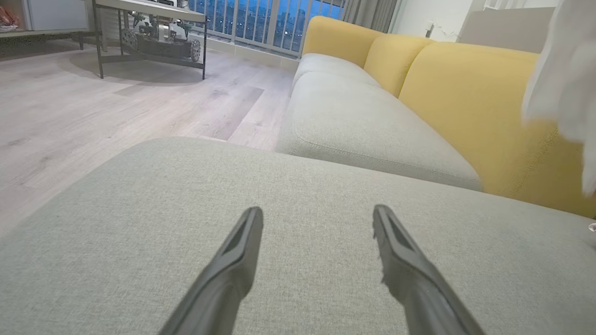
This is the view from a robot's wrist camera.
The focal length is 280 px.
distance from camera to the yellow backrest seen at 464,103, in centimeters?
89.5 centimeters
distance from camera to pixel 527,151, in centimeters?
62.4 centimeters
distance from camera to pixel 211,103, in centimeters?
170.5 centimeters
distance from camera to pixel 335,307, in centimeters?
23.6 centimeters
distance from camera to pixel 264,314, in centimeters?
22.2 centimeters
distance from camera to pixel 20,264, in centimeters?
23.4 centimeters
